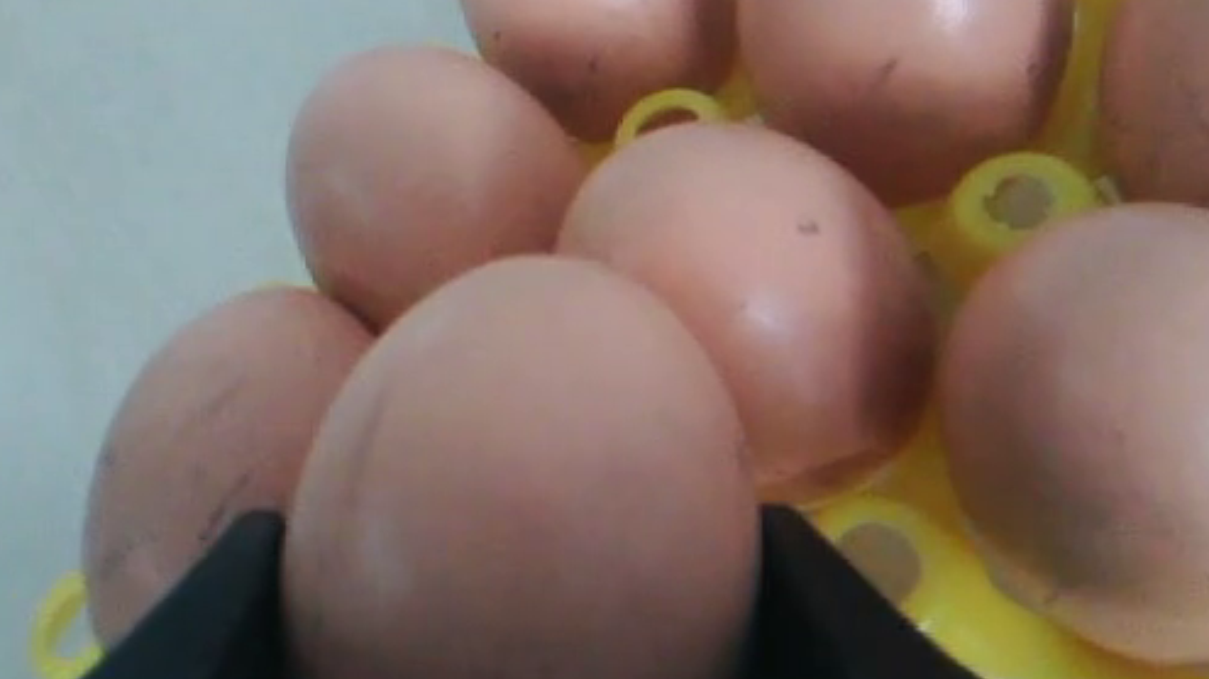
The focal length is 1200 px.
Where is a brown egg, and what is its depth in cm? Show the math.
Pixel: (521, 582)
Opposite edges: (286, 580), (755, 580)
Apparent size = 755 - 286 = 469 px
Real size ~ 3.9 cm
Distance from the camera = focal length * real size / apparent size = 1200 * 3.9 / 469 = 10.0 cm
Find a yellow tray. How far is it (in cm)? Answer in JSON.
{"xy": [1014, 194], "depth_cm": 14.7}
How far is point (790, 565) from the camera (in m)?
0.103
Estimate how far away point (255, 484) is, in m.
0.143
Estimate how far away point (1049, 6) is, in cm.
14.9
